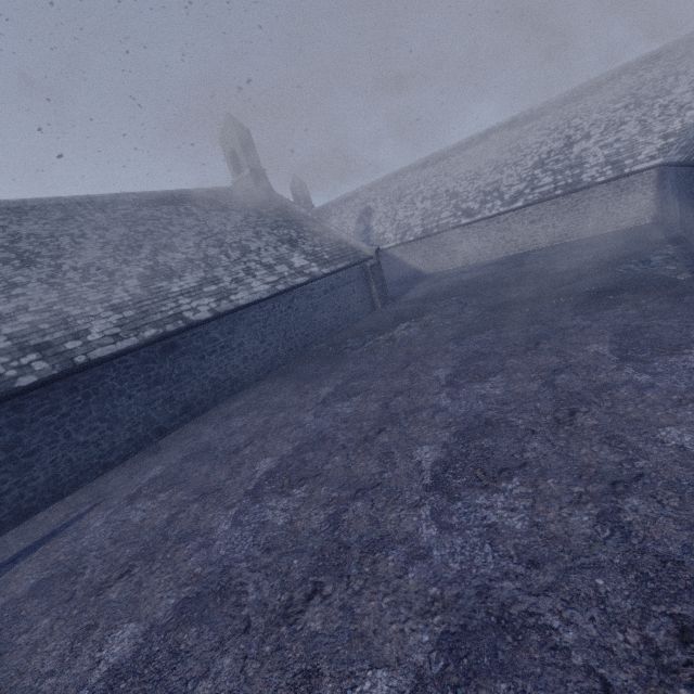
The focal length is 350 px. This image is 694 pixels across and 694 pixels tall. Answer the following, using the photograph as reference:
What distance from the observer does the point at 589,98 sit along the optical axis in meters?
22.4

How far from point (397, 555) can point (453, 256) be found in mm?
24669

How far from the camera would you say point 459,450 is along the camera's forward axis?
5.61 m

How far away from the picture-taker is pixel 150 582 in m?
4.95

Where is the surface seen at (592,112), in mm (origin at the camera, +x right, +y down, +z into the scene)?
(15406, -14726, 21766)

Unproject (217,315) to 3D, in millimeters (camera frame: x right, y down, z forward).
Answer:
(-4467, -1103, 11961)

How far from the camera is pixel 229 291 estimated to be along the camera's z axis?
1314 cm

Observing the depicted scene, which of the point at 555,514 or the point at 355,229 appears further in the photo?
the point at 355,229

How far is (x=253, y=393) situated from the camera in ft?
39.3

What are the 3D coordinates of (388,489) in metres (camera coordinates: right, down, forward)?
(0.63, 2.16, 5.25)

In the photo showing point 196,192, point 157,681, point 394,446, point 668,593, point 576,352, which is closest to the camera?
point 668,593

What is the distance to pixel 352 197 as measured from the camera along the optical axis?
1378 inches

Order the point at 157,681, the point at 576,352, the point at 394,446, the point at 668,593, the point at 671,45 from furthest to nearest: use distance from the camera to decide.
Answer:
the point at 671,45 → the point at 576,352 → the point at 394,446 → the point at 157,681 → the point at 668,593

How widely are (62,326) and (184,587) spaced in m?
8.44

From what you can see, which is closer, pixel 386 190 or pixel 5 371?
pixel 5 371

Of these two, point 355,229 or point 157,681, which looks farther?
point 355,229

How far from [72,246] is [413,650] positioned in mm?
15143

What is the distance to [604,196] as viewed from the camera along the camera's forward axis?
19688 millimetres

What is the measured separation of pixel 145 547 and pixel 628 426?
7714mm

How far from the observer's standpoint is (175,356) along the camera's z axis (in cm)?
1095

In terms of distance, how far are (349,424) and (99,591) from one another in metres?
4.86

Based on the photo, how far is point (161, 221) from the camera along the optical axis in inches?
601

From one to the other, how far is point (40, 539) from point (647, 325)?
13.6 metres
